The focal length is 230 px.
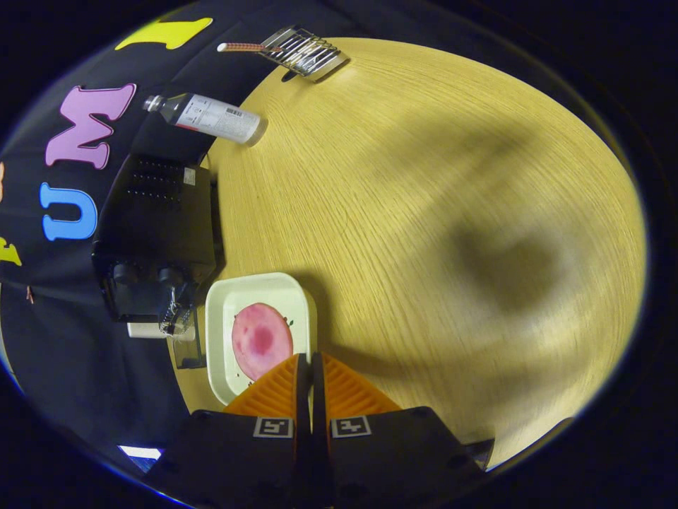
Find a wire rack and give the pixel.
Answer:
(306, 51)

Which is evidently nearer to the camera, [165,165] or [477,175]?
[477,175]

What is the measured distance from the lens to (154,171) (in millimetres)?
271

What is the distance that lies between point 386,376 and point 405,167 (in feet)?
0.56

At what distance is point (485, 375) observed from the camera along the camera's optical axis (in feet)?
0.33

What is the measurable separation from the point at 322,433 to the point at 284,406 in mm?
25

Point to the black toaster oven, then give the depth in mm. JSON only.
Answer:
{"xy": [157, 233], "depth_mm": 233}

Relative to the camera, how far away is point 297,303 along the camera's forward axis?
0.544ft

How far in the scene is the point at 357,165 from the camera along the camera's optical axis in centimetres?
17.7

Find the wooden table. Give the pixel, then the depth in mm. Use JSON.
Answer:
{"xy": [415, 212], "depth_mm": 145}

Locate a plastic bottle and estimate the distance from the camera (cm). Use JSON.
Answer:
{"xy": [210, 116], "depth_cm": 22.4}

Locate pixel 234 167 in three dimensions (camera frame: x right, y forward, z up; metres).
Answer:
(-0.170, 0.336, 0.170)

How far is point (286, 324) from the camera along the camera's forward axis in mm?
163

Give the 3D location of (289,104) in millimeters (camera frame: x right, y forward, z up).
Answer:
(-60, 260, 249)

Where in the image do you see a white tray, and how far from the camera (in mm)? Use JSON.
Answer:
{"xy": [217, 311], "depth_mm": 202}

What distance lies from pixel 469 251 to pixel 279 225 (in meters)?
0.18

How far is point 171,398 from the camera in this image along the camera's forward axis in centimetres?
58.5

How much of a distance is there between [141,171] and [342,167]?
1.095 feet

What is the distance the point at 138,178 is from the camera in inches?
9.44

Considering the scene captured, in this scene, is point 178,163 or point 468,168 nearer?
point 468,168

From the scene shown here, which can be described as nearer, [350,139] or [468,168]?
[468,168]

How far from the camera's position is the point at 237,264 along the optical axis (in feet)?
0.93
